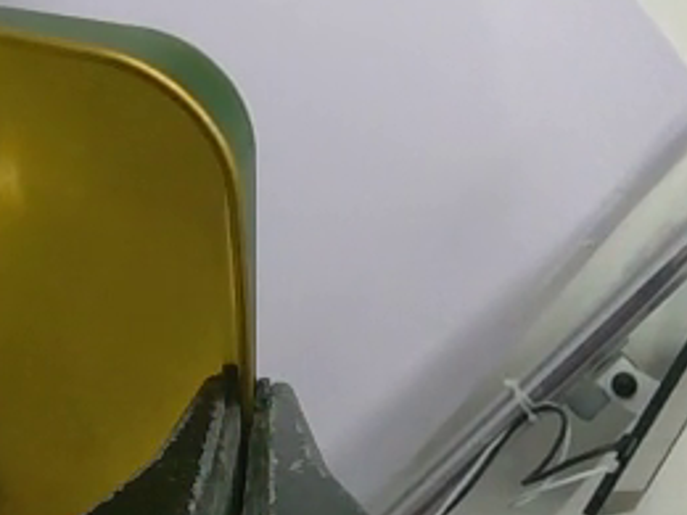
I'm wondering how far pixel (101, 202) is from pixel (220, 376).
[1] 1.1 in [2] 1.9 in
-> 1
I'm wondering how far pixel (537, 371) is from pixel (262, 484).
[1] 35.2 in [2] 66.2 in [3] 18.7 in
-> 1
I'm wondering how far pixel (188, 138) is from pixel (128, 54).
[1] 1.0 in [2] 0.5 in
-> 2
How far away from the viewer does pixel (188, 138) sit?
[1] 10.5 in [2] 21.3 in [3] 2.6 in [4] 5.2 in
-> 4
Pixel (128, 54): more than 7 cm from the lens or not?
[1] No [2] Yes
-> 2
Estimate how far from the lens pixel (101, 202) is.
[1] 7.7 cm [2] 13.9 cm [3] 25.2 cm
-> 2
